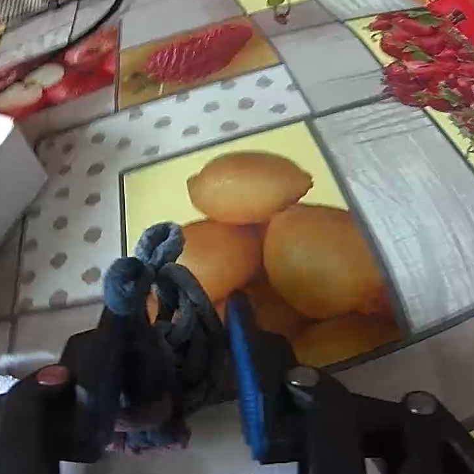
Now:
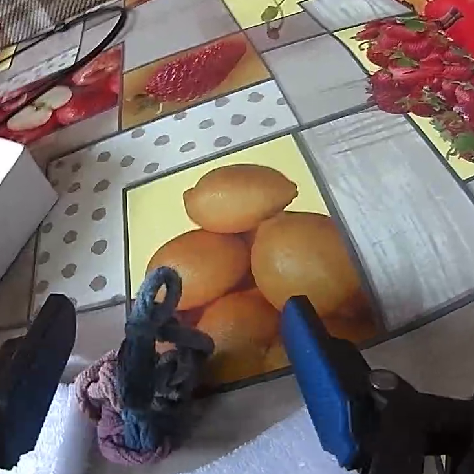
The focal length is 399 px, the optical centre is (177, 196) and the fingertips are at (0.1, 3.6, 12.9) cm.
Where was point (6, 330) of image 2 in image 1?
out of view
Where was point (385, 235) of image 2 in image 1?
[407, 232]
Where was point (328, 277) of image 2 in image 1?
[347, 274]
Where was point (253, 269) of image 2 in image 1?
[266, 265]
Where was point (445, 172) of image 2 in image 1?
[466, 170]
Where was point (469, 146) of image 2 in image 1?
out of view
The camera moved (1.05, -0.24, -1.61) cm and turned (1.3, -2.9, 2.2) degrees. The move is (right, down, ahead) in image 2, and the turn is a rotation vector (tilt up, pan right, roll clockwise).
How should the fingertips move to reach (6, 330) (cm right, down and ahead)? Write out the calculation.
Match in image 1: out of view, so can't triangulate
Estimated depth ≈ 17.9 cm
Right of the camera ≈ -8.6 cm
Down from the camera ≈ 6.7 cm
Offset = (right, down, depth) − fingertips = (-8.6, 6.7, 17.9) − (0.1, 3.6, 12.9) = (-8.7, 3.1, 5.0) cm
Between the fingers? no
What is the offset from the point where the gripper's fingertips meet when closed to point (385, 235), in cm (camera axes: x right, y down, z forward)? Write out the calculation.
Match in image 1: (407, 232)
Lens distortion: too large to triangulate
Estimated depth ≈ 14.1 cm
Right of the camera ≈ 8.1 cm
Down from the camera ≈ 1.5 cm
Offset = (right, down, depth) − fingertips = (8.1, 1.5, 14.1) − (0.1, 3.6, 12.9) = (8.0, -2.1, 1.2) cm
Between the fingers? no
